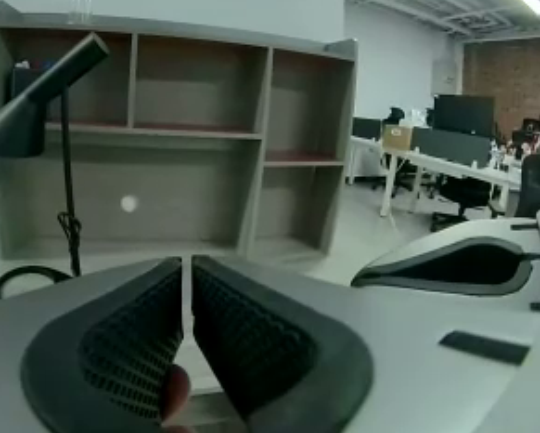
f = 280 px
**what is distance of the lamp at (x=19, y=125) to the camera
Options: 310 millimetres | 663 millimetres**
310 millimetres

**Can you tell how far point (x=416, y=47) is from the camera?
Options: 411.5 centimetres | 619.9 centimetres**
411.5 centimetres

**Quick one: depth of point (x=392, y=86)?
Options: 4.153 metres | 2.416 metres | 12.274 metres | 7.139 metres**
4.153 metres

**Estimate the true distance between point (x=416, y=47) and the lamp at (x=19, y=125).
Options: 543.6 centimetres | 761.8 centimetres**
543.6 centimetres

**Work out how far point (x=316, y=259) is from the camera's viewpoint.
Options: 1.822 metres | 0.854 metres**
0.854 metres

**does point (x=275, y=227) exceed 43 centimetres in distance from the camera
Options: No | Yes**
Yes

